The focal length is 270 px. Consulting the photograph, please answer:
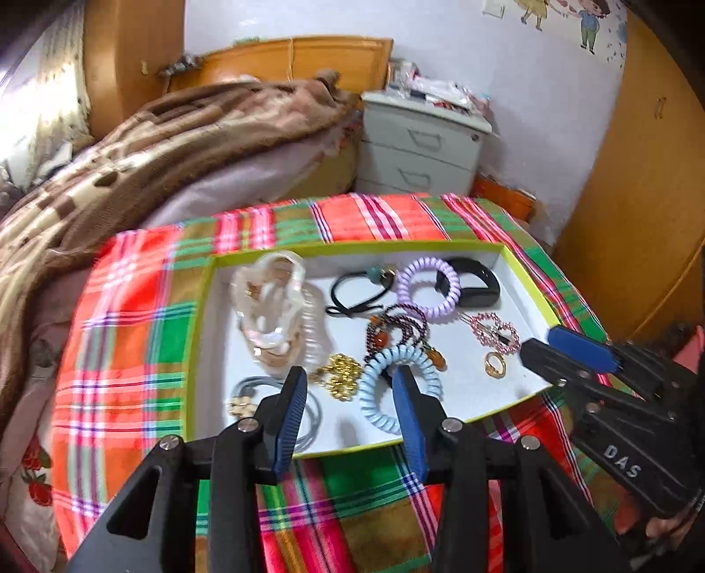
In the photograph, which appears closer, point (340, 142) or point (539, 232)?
point (340, 142)

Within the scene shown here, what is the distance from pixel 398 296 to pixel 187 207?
38.1cm

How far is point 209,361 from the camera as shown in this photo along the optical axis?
0.163 m

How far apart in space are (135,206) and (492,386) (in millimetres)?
527

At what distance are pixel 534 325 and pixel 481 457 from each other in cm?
20.4

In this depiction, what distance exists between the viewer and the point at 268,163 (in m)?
0.487

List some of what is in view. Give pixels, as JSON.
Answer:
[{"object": "light blue spiral hair tie", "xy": [370, 397]}, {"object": "grey tie", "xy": [240, 406]}, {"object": "gold ring", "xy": [491, 366]}, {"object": "gold chain", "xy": [342, 375]}]

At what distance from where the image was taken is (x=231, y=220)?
274 mm

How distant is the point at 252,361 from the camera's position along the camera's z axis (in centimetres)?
17.4

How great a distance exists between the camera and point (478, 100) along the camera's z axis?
73.3 centimetres

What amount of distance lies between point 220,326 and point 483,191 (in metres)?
1.079

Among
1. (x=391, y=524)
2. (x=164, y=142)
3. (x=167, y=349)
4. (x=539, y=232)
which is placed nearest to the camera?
(x=391, y=524)

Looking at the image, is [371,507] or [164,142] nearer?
[371,507]

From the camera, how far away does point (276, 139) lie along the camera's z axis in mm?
482

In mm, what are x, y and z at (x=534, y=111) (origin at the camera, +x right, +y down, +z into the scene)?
(825, -851, 753)

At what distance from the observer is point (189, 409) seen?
0.400 feet

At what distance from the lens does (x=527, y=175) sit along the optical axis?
0.969m

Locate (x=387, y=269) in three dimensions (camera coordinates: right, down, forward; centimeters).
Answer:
(3.3, -2.8, 22.6)
